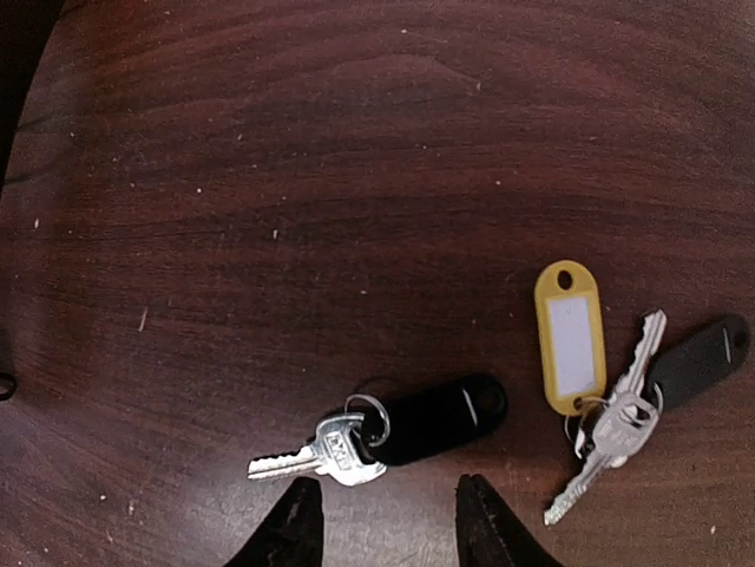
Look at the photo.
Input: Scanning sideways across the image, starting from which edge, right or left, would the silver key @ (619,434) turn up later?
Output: left
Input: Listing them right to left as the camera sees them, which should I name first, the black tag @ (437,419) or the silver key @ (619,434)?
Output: the silver key
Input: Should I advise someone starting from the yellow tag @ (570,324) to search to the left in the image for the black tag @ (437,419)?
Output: yes
